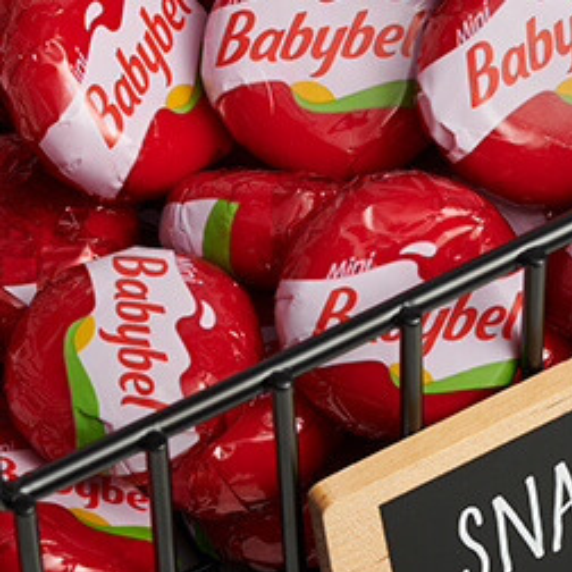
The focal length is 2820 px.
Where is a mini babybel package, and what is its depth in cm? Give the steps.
Position in the image: (387, 266)
Opposite edges: (377, 175), (427, 423)
Span in the image = sqrt((427 - 377)**2 + (423 - 175)**2) = 253 px
True span ~ 4.5 cm
Distance from the camera = focal length * true span / span in the image = 2820 * 4.5 / 253 = 50.2 cm
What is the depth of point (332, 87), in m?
0.512
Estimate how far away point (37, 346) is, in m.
0.497
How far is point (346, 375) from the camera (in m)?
0.499
